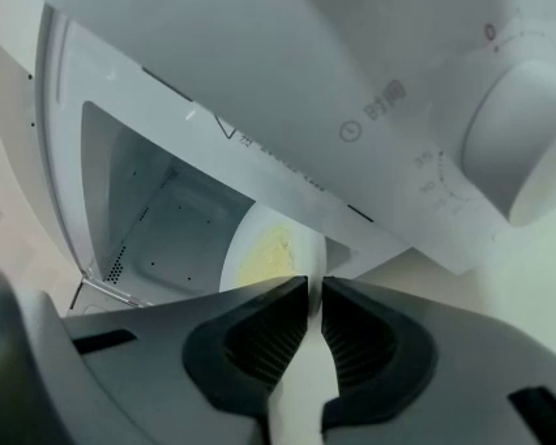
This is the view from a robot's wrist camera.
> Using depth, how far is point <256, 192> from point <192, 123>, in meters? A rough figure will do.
0.04
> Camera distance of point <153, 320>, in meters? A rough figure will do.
0.07
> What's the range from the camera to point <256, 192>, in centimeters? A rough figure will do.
9
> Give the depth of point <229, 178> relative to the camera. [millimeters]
82
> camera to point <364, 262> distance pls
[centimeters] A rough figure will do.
14
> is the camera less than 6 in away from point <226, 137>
yes
